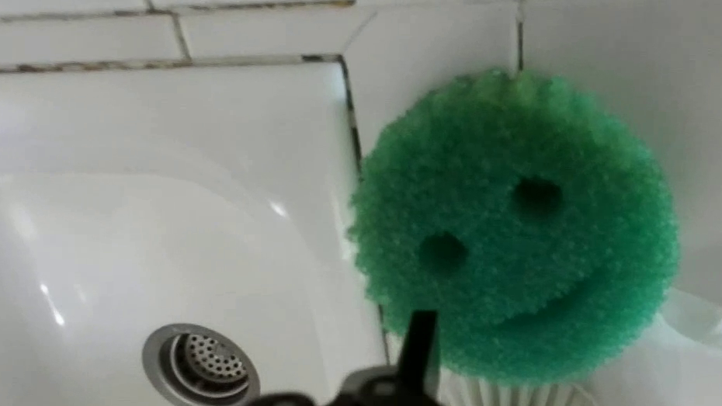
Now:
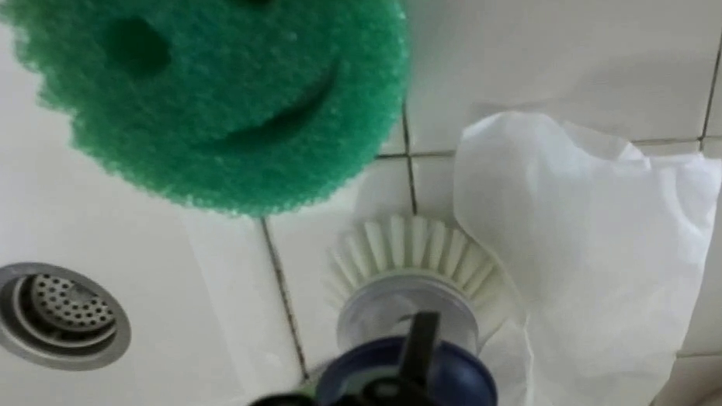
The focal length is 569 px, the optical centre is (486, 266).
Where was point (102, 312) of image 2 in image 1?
[238, 367]
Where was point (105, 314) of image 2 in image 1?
[240, 369]
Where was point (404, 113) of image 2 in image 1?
hidden
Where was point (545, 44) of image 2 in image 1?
hidden
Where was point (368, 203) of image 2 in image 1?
hidden
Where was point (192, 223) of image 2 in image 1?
[326, 349]
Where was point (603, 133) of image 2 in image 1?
[717, 302]
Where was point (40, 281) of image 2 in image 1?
[193, 336]
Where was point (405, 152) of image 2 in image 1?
hidden
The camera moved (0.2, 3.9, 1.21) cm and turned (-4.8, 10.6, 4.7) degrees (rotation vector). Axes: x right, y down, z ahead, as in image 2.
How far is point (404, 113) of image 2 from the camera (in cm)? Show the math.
Match in image 1: hidden, so can't triangulate
Estimated depth ~ 20.1 cm
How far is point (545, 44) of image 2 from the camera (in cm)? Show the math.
Match in image 1: hidden, so can't triangulate
Estimated depth ~ 19.2 cm
